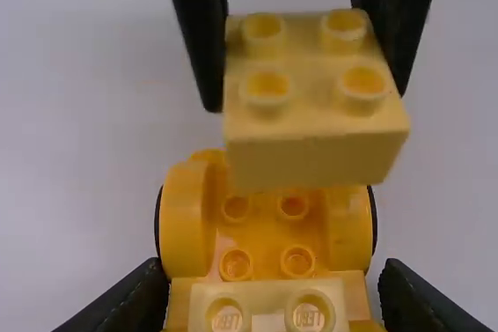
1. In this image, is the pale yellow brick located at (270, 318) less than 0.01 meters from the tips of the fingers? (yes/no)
no
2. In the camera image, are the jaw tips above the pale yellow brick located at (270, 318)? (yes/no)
yes
